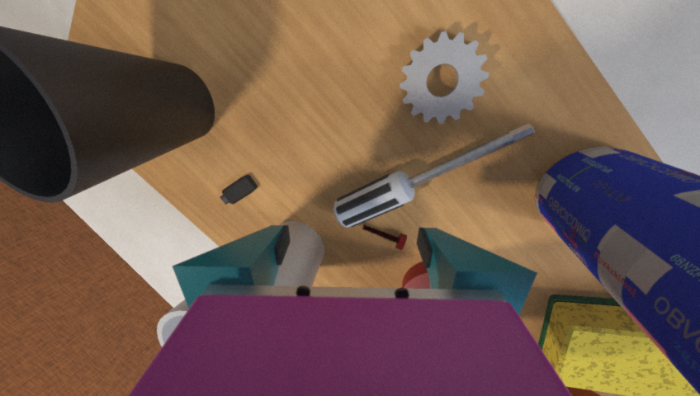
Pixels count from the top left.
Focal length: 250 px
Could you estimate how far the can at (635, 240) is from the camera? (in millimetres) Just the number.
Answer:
87
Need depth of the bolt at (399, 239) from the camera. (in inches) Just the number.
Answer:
7.4
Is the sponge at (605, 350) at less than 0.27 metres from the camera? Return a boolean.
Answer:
true
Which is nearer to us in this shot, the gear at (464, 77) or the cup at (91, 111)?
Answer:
cup
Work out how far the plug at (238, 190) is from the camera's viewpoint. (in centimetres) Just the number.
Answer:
20.7
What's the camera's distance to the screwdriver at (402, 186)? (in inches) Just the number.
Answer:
6.1
